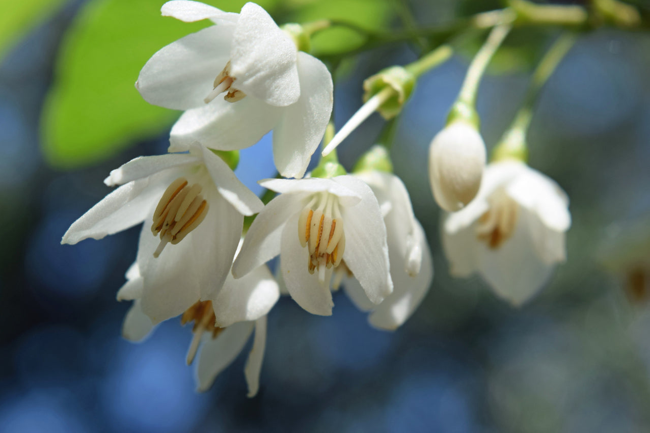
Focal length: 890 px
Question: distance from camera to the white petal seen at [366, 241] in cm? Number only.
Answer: 10.0

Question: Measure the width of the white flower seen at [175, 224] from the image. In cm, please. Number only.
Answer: 2.3

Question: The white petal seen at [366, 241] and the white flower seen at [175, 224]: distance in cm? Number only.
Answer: 2.2

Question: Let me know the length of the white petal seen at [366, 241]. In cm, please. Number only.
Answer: 1.4

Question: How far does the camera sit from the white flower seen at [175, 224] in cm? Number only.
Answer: 10.2

